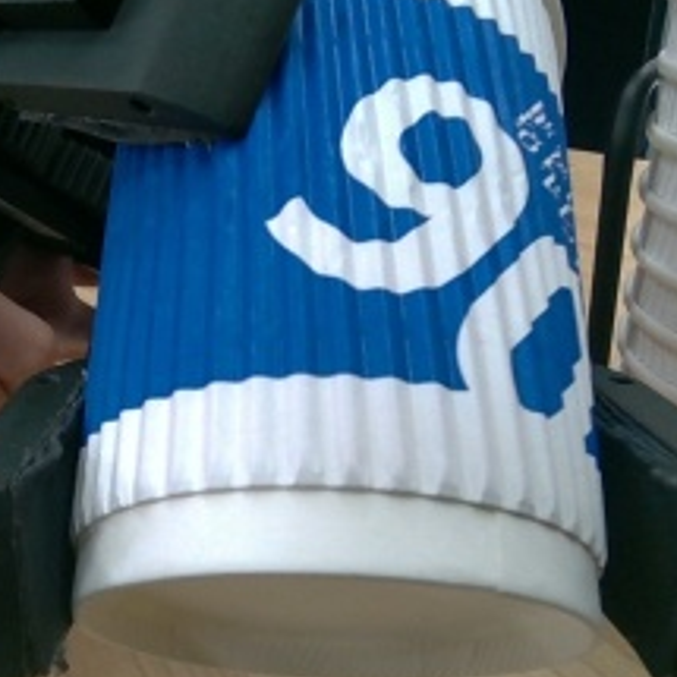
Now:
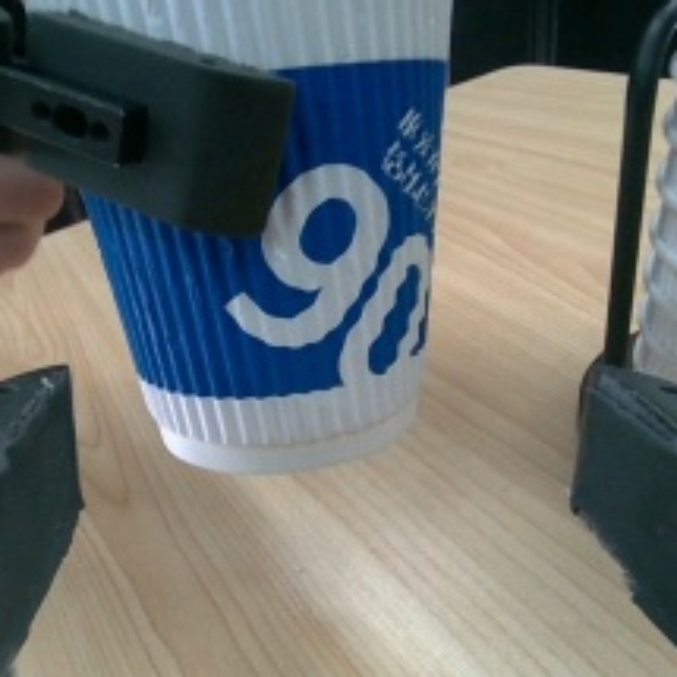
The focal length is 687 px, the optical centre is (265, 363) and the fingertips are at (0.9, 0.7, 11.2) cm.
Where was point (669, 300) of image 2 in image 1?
[648, 368]
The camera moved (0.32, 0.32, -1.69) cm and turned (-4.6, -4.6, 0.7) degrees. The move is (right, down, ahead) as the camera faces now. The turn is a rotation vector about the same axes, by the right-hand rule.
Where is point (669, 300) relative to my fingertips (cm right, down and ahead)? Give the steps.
Match in image 1: (648, 368)
Lens distortion: small
With the camera's turn undone = (648, 368) rotated by (4.6, 4.6, -0.7) degrees = (725, 306)
Shift in x = 725 − 669 = 56 px
Pixels from centre = 725 − 265 = 460 px
Depth = (focal length × move right − pixels from centre × move ahead) ÷ shift = (687 × 0.32 − 460 × (-1.69)) ÷ 56 = (219.84 − (-777.4)) ÷ 56 = 997.24 ÷ 56 = 17.8 cm
Right of the camera = (x − centre x) × depth ÷ focal length = (669 − 265) × 17.8 ÷ 687 = 10.5 cm
Down from the camera = (y − centre y) × depth ÷ focal length = (300 − 363) × 17.8 ÷ 687 = -1.6 cm
From the fingertips = (right, down, depth) − fingertips = (10.5, -1.6, 17.8) − (0.9, 0.7, 11.2) = (9.6, -2.3, 6.6) cm
Is that point where the fingertips would close? no
